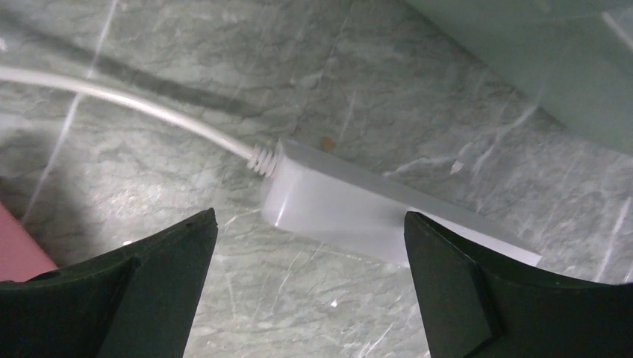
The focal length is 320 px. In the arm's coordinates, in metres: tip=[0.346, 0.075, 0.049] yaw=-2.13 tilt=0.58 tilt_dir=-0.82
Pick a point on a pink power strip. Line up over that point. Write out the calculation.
Pink power strip: at (25, 261)
Where the gripper would land: (309, 218)
Offset right in the image ≈ -0.131 m
Offset up in the image ≈ -0.018 m
Image right, in the arm's axes = (cos(yaw), sin(yaw)) = (cos(-2.13), sin(-2.13)) = (-0.531, -0.848)
Image up, in the arm's axes = (-sin(yaw), cos(yaw)) = (0.848, -0.531)
Move = offset right × image right + offset up × image up = -0.131 × (-0.531, -0.848) + (-0.018) × (0.848, -0.531) = (0.054, 0.121) m
Target = tip + move = (0.346, 0.075) + (0.054, 0.121) = (0.400, 0.196) m
Distance to move = √(0.054² + 0.121²) = 0.133 m
Lined up before the move (within 0.02 m)? 0.133 ≥ 0.02, so no
